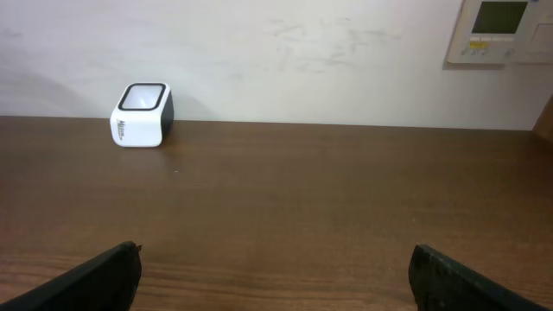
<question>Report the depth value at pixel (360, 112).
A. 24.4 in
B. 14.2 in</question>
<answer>A</answer>
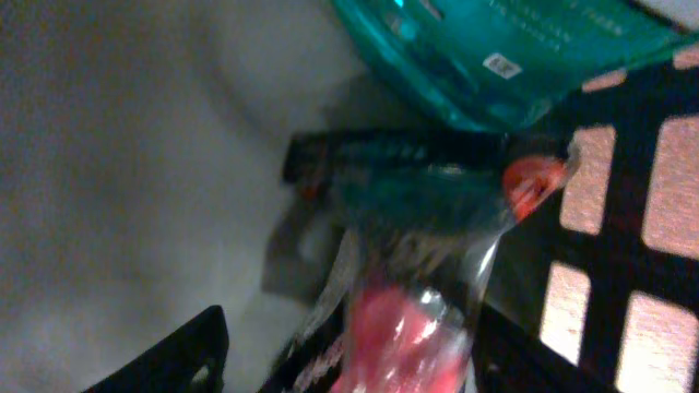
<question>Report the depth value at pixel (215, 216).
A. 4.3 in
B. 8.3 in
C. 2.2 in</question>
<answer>A</answer>
